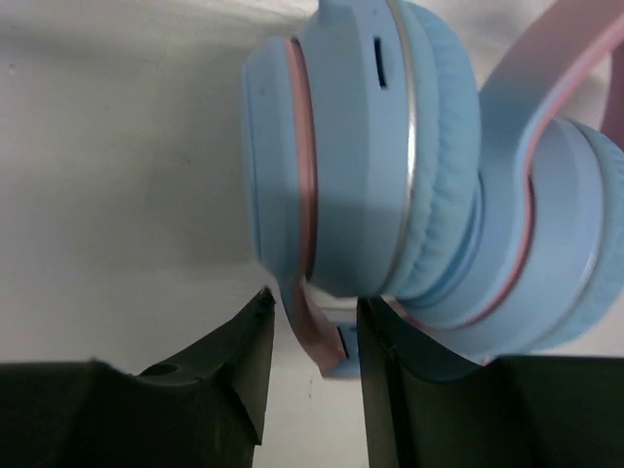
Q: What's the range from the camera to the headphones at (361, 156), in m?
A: About 0.078 meters.
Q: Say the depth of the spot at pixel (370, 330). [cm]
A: Around 10.8 centimeters.
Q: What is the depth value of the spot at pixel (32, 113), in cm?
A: That's 12.8 centimeters.
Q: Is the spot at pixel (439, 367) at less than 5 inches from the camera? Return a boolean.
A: true
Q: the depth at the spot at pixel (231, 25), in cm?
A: I'd estimate 13.1 centimeters.
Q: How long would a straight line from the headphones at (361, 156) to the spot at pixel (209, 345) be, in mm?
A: I get 56 millimeters.
